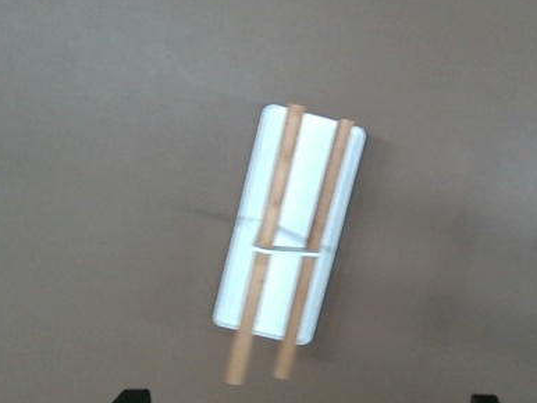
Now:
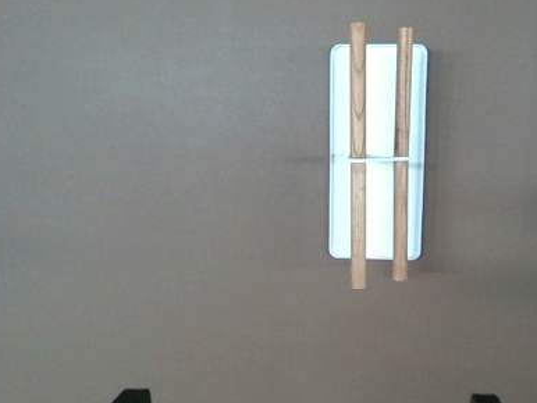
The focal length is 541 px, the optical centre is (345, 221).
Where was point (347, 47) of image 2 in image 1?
[281, 116]
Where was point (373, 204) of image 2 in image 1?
[271, 283]
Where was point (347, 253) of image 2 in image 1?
[232, 328]
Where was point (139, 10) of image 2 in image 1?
[57, 3]
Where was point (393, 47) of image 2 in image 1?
[330, 126]
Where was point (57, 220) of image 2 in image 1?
out of view
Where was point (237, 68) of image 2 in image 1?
[156, 99]
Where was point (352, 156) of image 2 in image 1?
[259, 244]
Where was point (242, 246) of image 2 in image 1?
[118, 291]
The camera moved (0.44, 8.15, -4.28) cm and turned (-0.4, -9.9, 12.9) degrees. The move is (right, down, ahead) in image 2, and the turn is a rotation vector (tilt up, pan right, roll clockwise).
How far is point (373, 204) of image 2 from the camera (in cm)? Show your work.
In image 1: (271, 283)
Lens distortion: small
With the camera's turn undone = (271, 283) rotated by (0.4, 9.9, -12.9) degrees = (379, 283)
Parallax in y = 283 − 204 = 79 px
Pixels from centre = 283 − 221 = 62 px
Depth = (focal length × move down − pixels from centre × move ahead) ÷ parallax = (541 × 8.15 − 62 × (-4.28)) ÷ 79 = (4409.15 − (-265.36)) ÷ 79 = 4674.51 ÷ 79 = 59.2 cm
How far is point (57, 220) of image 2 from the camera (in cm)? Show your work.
In image 1: out of view, so can't triangulate
Depth by eye ≈ 66.0 cm
